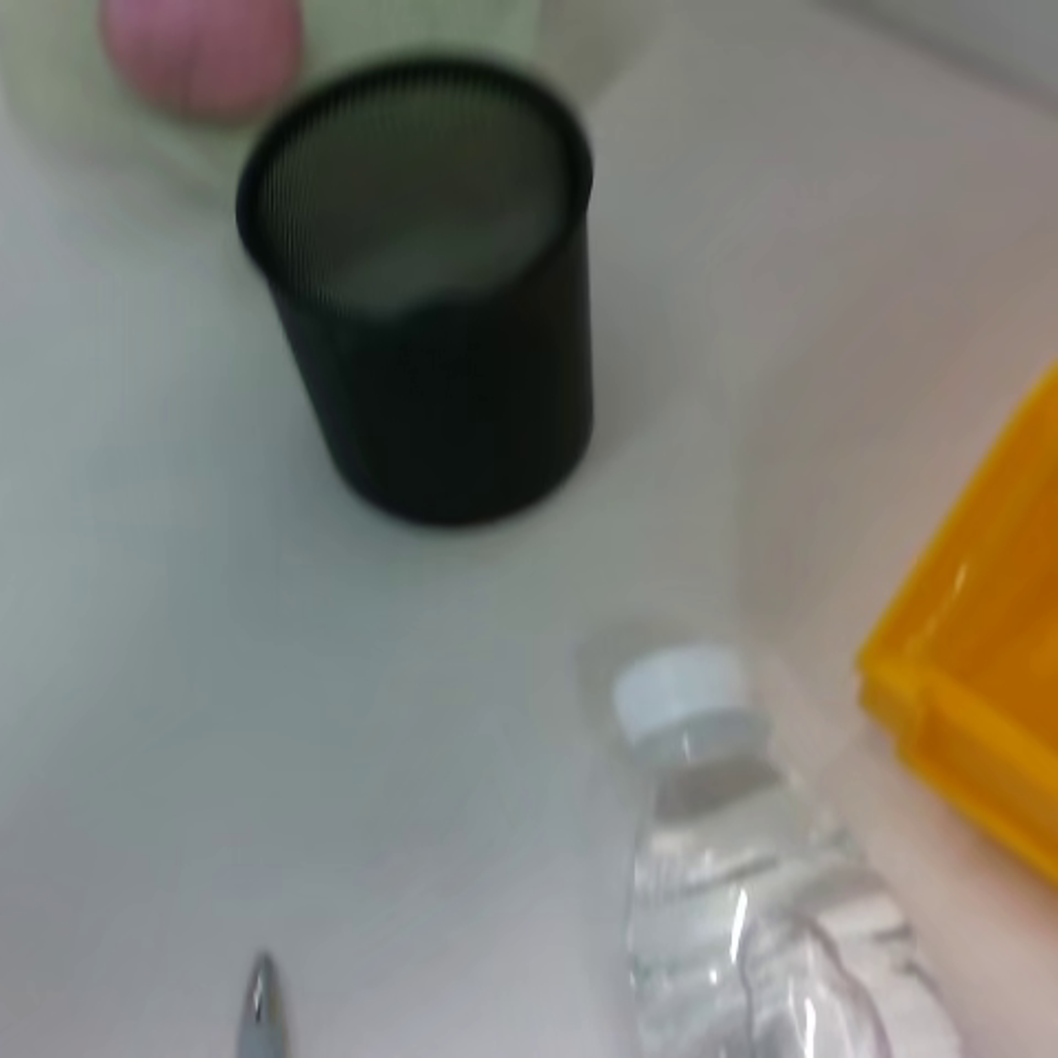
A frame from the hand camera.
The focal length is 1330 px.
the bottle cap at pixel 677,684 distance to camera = 0.336 m
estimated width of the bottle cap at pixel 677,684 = 0.017 m
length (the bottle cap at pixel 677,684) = 0.033 m
